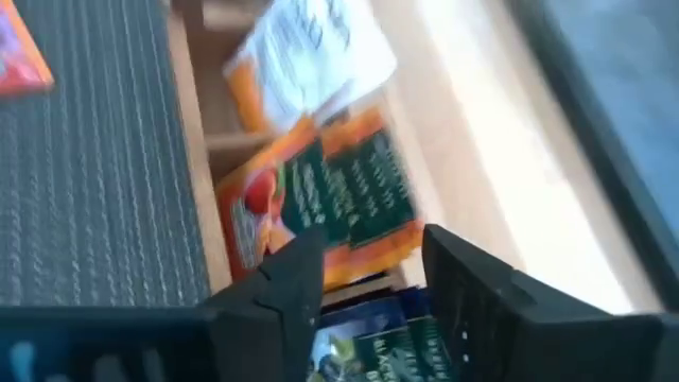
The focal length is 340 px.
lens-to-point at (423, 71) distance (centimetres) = 26.8
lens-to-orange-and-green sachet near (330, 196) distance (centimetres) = 14.3
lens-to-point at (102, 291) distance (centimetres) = 16.1
